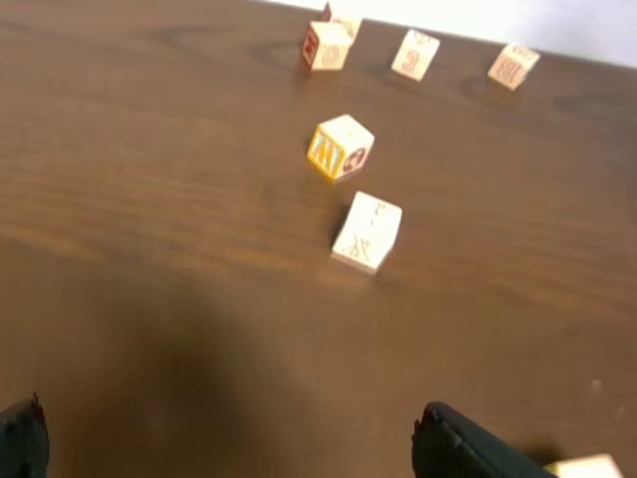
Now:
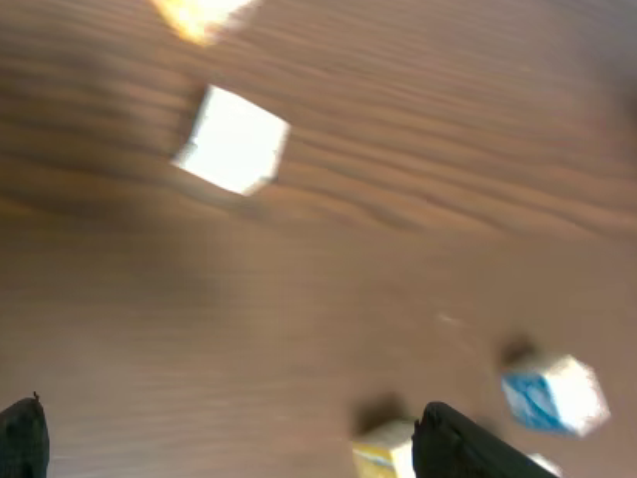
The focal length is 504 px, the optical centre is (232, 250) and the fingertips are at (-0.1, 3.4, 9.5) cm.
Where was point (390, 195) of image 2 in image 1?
[513, 280]
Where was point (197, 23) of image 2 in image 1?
[337, 166]
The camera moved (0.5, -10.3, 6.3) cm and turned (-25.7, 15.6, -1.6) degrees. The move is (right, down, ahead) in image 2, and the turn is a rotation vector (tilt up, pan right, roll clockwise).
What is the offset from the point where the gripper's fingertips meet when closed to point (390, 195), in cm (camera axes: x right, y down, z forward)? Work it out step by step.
Match in image 1: (513, 280)
Lens distortion: small
Corrected for the turn = (513, 280) rotated by (25.7, -15.6, 1.6) degrees = (367, 58)
Parallax in y = 58 − 195 = -137 px
Pixels from centre = 58 − 250 = -192 px
Depth = (focal length × move down − pixels from centre × move ahead) / parallax = (504 × (-10.3) − (-192) × 6.3) / (-137) = (-5191.2 − (-1209.6)) / (-137) = -3981.6 / (-137) = 29.1 cm
Right of the camera = (x − centre x) × depth / focal length = (390 − 232) × 29.1 / 504 = 9.1 cm
Down from the camera = (y − centre y) × depth / focal length = (195 − 250) × 29.1 / 504 = -3.2 cm
From the fingertips = (right, down, depth) − fingertips = (9.1, -3.2, 29.1) − (-0.1, 3.4, 9.5) = (9.2, -6.6, 19.6) cm
Between the fingers? no
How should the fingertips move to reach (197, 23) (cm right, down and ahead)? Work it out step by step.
Match in image 1: (337, 166)
Lens distortion: small
Corrected for the turn = (337, 166) rotated by (25.7, -15.6, 1.6) degrees = (209, -99)
Parallax in y = -99 − 23 = -122 px
Pixels from centre = -99 − 250 = -349 px
Depth = (focal length × move down − pixels from centre × move ahead) / parallax = (504 × (-10.3) − (-349) × 6.3) / (-122) = (-5191.2 − (-2198.7)) / (-122) = -2992.5 / (-122) = 24.5 cm
Right of the camera = (x − centre x) × depth / focal length = (197 − 232) × 24.5 / 504 = -1.7 cm
Down from the camera = (y − centre y) × depth / focal length = (23 − 250) × 24.5 / 504 = -11.0 cm
From the fingertips = (right, down, depth) − fingertips = (-1.7, -11.0, 24.5) − (-0.1, 3.4, 9.5) = (-1.6, -14.4, 15.0) cm
Between the fingers? no
